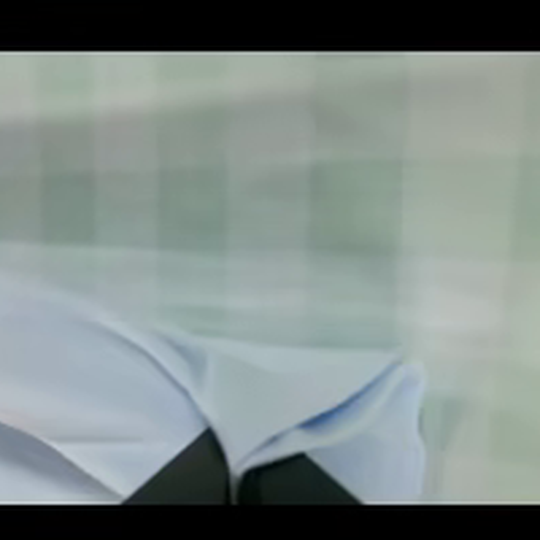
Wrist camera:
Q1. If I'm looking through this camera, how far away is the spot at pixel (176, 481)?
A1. 137 mm

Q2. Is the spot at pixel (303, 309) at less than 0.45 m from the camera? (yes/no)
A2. Yes

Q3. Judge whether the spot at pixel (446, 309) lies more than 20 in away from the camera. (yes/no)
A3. No

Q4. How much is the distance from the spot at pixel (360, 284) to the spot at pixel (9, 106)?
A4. 221 mm

